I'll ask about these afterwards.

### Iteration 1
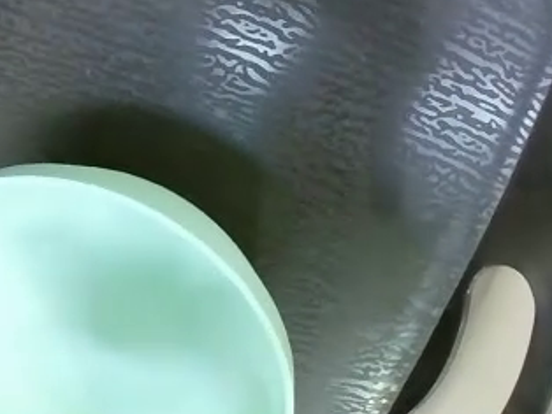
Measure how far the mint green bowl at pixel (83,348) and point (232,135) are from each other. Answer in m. About 0.072 m.
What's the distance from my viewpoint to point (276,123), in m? About 0.174 m.
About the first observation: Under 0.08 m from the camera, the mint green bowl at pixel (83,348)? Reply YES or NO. NO.

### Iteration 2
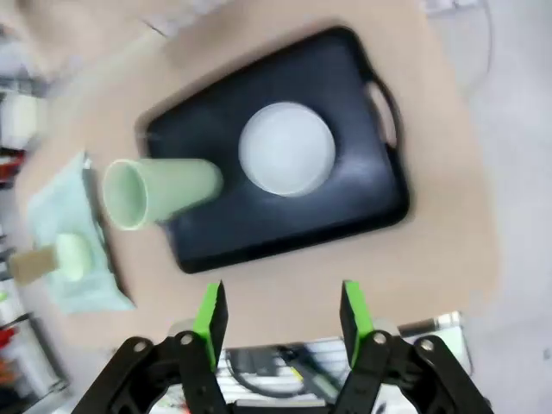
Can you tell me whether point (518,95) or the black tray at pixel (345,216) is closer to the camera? The black tray at pixel (345,216).
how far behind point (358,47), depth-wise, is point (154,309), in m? About 0.244 m.
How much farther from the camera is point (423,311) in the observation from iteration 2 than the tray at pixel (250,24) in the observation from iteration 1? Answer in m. 0.244 m.
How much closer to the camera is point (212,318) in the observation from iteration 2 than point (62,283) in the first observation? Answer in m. 0.044 m.
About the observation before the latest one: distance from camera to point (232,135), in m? About 0.176 m.
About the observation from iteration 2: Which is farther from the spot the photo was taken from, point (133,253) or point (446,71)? Point (133,253).
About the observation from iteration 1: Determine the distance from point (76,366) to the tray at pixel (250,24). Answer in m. About 0.106 m.
